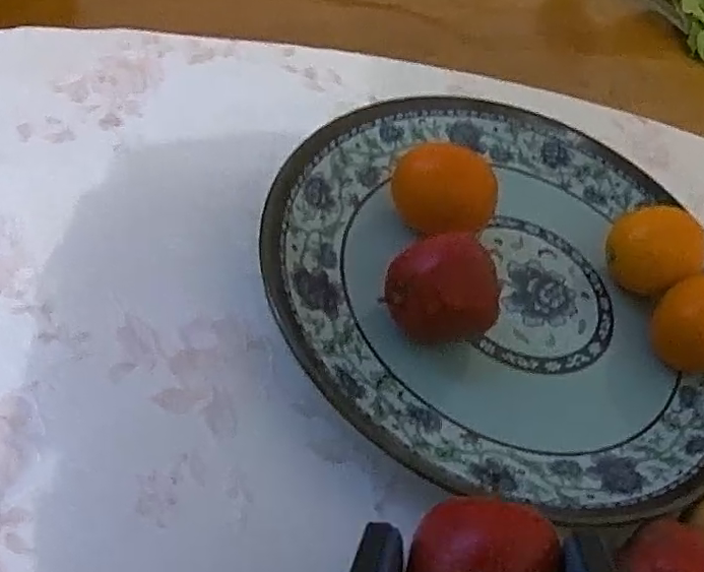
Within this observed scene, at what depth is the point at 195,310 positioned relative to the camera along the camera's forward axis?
18.1 centimetres

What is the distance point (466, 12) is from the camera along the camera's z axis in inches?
15.07

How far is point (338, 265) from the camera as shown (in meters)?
0.193

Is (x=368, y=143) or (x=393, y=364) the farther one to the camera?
(x=368, y=143)

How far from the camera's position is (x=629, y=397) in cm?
18.2

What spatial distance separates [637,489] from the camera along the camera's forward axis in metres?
0.152

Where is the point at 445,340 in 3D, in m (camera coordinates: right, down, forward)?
(0.026, 0.016, 0.175)

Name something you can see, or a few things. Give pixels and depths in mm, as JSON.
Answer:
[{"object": "red apple", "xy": [485, 571], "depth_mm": 104}, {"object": "blue-patterned plate", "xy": [401, 401], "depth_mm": 165}]

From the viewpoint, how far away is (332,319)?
0.580 feet

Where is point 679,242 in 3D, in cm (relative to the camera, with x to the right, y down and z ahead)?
(11.1, -1.8, 19.4)

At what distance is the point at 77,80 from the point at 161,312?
143 mm

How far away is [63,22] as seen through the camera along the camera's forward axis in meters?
0.307

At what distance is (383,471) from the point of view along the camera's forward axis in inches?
6.23

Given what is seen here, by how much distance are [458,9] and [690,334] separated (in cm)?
29.1

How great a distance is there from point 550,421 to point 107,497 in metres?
0.125

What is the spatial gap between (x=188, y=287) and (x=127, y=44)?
0.547 ft

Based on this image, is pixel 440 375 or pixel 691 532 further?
pixel 440 375

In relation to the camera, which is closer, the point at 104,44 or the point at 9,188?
the point at 9,188
